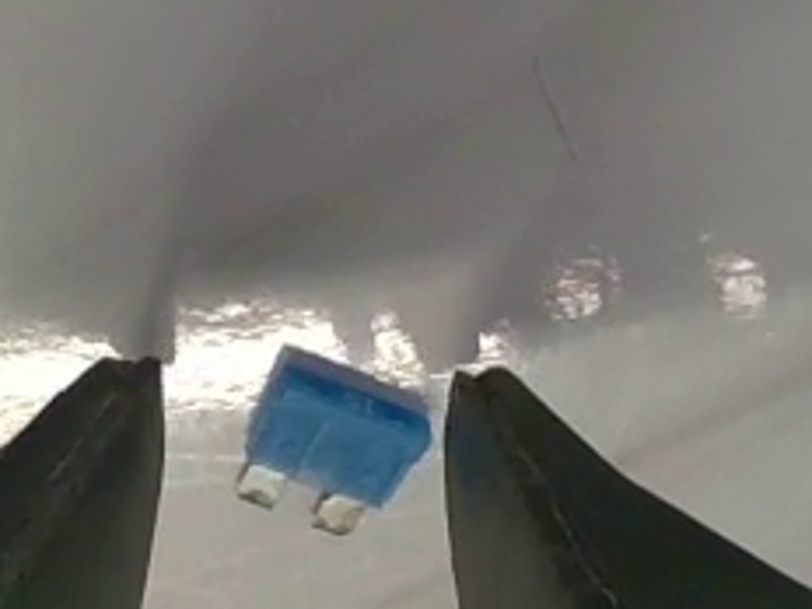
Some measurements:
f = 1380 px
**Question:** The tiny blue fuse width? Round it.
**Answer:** 2 centimeters

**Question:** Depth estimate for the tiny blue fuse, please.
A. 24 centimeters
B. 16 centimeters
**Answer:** B. 16 centimeters

